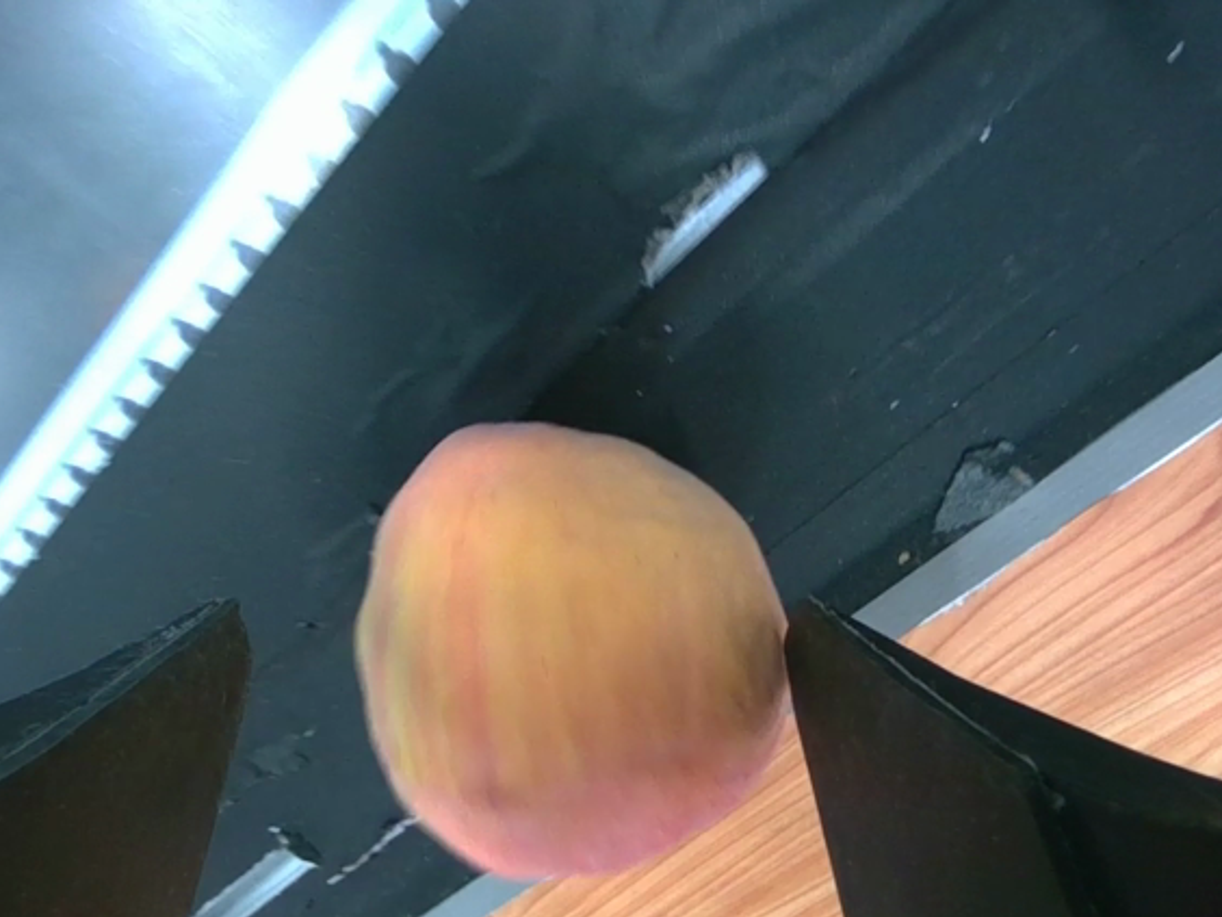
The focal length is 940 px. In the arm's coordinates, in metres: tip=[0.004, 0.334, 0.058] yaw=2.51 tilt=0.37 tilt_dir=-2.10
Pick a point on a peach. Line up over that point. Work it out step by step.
Peach: at (583, 629)
Going straight down, the gripper lands at: (513, 624)
Error right in the image ≈ 0.010 m
Error up in the image ≈ 0.008 m
Image right, in the arm's axes = (cos(yaw), sin(yaw)) = (cos(2.51), sin(2.51)) = (-0.807, 0.590)
Image up, in the arm's axes = (-sin(yaw), cos(yaw)) = (-0.590, -0.807)
Move = error right · image right + error up · image up = 0.010 · (-0.807, 0.590) + 0.008 · (-0.590, -0.807) = (-0.013, -0.001) m
Goal = tip + move = (0.004, 0.334) + (-0.013, -0.001) = (-0.009, 0.333) m
Length of the move = √((-0.013)² + (-0.001)²) = 0.013 m
Already lined up (within 0.02 m)? 0.013 < 0.02, so yes
